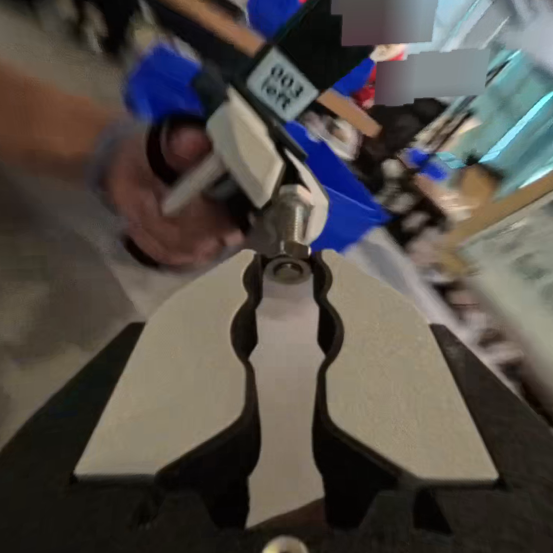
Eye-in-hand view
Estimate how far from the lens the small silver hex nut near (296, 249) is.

133 mm

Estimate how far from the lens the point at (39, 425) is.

71 mm

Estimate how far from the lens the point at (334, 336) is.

91 mm

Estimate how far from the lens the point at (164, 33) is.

735 mm

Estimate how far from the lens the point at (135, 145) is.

260 mm

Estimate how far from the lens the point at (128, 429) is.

70 mm

